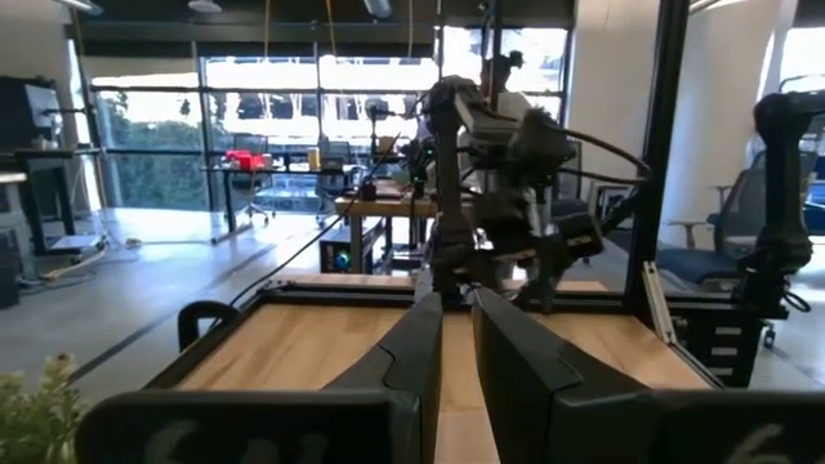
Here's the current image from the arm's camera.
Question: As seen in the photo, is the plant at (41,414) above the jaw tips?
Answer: no

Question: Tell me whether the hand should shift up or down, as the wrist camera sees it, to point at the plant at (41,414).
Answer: down

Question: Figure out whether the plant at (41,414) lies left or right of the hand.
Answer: left

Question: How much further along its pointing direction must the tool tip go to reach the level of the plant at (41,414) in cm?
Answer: about 5.5 cm

